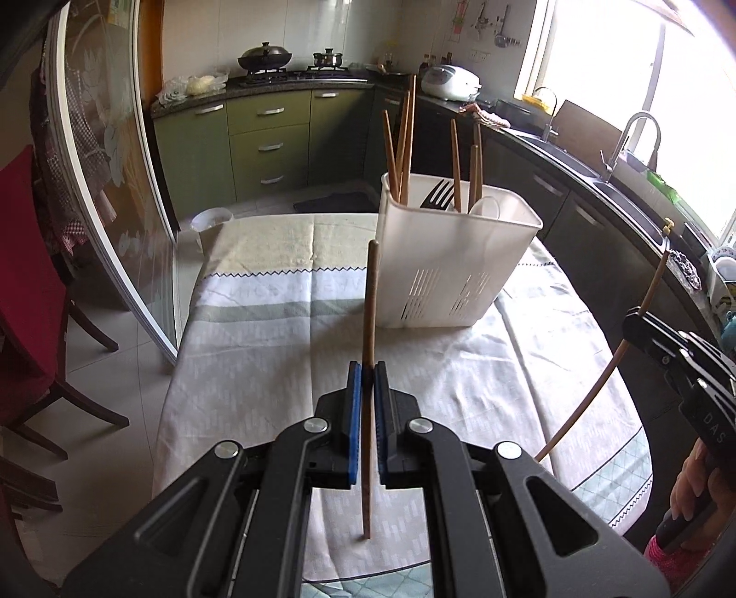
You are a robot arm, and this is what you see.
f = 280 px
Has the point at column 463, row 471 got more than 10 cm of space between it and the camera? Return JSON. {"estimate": false}
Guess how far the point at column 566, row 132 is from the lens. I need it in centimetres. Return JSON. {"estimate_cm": 94.2}
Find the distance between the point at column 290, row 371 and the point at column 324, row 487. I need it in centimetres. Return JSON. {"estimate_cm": 21.5}
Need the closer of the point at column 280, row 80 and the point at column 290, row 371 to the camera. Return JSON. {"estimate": "point at column 290, row 371"}
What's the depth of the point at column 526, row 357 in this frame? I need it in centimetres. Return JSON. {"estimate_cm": 31.0}
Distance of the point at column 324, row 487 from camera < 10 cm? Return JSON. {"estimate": true}
